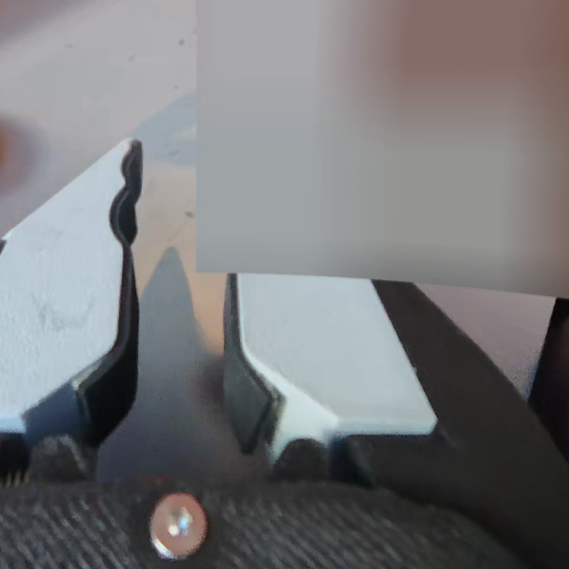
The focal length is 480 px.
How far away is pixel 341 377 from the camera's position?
0.076 m

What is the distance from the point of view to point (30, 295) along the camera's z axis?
3.00 inches

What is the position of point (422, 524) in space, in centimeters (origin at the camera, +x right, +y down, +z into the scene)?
(1.3, 2.4, 6.0)

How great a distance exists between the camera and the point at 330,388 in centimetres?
7.4

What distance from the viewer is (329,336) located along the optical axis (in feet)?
0.265

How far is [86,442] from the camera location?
75 mm

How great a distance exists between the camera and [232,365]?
0.261ft

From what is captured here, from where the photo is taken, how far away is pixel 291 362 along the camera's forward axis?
7.6 cm

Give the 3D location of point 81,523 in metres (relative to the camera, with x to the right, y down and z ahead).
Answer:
(-0.022, 0.025, 0.052)

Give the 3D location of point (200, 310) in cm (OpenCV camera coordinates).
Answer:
(-3.2, 0.9, 18.0)

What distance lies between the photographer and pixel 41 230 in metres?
0.088

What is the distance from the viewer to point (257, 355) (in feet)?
0.249
